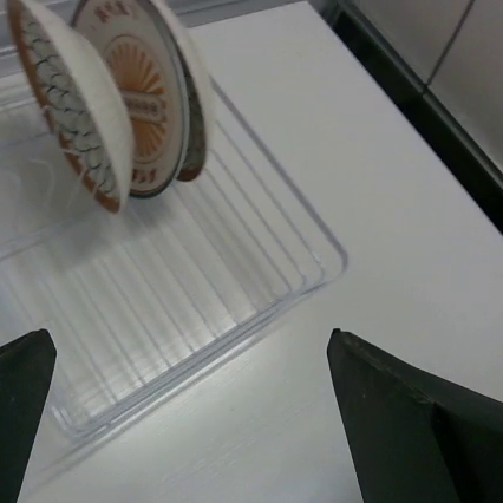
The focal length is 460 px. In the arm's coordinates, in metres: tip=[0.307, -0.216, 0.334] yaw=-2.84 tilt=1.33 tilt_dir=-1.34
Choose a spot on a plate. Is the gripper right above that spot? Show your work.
Plate: at (128, 30)
Spot straight below the gripper: (107, 451)
Error right in the image ≈ -0.026 m (measured parallel to the ground, though from here the point appears right of the landing spot)
Error up in the image ≈ 0.352 m
Image right, in the arm's axes = (cos(yaw), sin(yaw)) = (cos(-2.84), sin(-2.84)) = (-0.955, -0.297)
Image up, in the arm's axes = (-sin(yaw), cos(yaw)) = (0.297, -0.955)
Move = error right * image right + error up * image up = -0.026 * (-0.955, -0.297) + 0.352 * (0.297, -0.955) = (0.129, -0.328) m
Goal = tip + move = (0.307, -0.216) + (0.129, -0.328) = (0.436, -0.544) m
Length of the move = sqrt(0.129^2 + (-0.328)^2) = 0.352 m
Lined up (within 0.02 m)? 0.352 >= 0.02, so no
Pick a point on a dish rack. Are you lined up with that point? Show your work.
Dish rack: at (147, 292)
Spot straight below the gripper: (107, 451)
Error right in the image ≈ 0.028 m
Error up in the image ≈ 0.163 m
Image right, in the arm's axes = (cos(yaw), sin(yaw)) = (cos(-2.84), sin(-2.84)) = (-0.955, -0.297)
Image up, in the arm's axes = (-sin(yaw), cos(yaw)) = (0.297, -0.955)
Move = error right * image right + error up * image up = 0.028 * (-0.955, -0.297) + 0.163 * (0.297, -0.955) = (0.022, -0.164) m
Goal = tip + move = (0.307, -0.216) + (0.022, -0.164) = (0.329, -0.380) m
Length of the move = sqrt(0.022^2 + (-0.164)^2) = 0.165 m
Lined up (within 0.02 m)? 0.165 >= 0.02, so no
